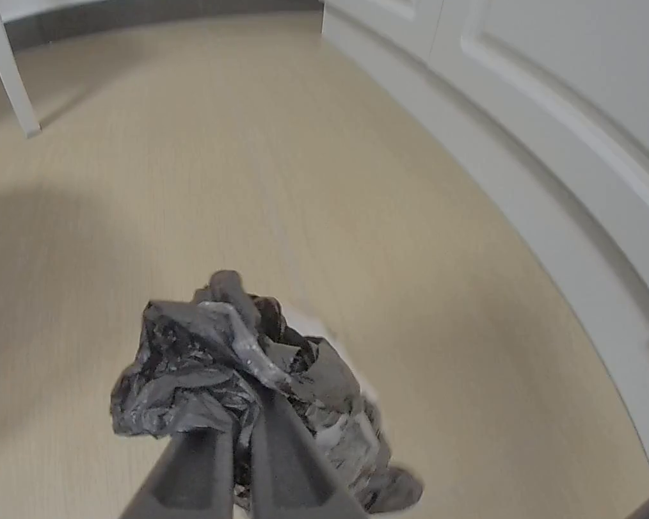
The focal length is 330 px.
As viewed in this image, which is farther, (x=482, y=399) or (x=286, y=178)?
(x=286, y=178)

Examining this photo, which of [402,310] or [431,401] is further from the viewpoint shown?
[402,310]

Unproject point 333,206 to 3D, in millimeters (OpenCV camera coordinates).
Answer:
(10, -54, 344)

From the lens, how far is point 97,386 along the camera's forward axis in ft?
0.65

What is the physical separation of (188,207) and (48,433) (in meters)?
0.23

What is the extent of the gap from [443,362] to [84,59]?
807mm

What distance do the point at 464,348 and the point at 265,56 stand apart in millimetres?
587

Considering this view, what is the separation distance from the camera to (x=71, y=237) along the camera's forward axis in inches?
10.21

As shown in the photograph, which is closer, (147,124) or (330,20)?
(147,124)

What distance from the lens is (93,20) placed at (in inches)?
22.00

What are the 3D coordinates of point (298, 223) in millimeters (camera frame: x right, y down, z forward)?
(-25, -35, 323)

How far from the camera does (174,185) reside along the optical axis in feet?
1.06

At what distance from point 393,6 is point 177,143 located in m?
0.38

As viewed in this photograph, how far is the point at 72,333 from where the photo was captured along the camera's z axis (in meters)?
0.21

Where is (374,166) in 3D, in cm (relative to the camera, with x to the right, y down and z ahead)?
(6.3, -11.0, 39.7)

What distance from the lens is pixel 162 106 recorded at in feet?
1.35

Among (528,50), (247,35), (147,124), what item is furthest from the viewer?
(247,35)

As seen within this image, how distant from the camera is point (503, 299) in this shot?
1.020 ft

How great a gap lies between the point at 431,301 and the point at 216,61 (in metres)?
0.55

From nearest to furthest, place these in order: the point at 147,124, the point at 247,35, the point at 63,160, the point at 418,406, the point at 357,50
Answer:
1. the point at 418,406
2. the point at 63,160
3. the point at 147,124
4. the point at 357,50
5. the point at 247,35

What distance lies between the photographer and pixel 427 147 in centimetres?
44.1

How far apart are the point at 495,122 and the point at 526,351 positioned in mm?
235

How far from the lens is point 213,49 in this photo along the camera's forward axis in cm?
56.5
